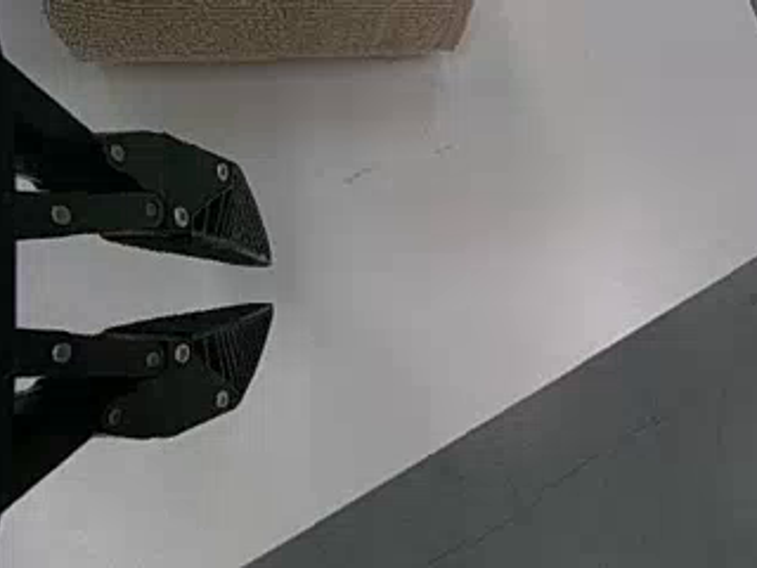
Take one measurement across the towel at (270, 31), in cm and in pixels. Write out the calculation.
Physical size ≈ 16.9 cm
Edge pixels: (57, 31), (462, 31)
Size in the image = 462 - 57 = 405 px
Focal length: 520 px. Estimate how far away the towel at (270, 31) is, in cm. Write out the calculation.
Distance from the camera = focal length · physical size / size in the image = 520 · 16.9 / 405 = 21.7 cm
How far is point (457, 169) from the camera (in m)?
0.272
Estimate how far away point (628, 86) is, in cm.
31.8
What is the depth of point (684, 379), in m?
1.315
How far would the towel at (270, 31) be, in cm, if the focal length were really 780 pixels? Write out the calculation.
Distance from the camera = focal length · physical size / size in the image = 780 · 16.9 / 405 = 32.5 cm
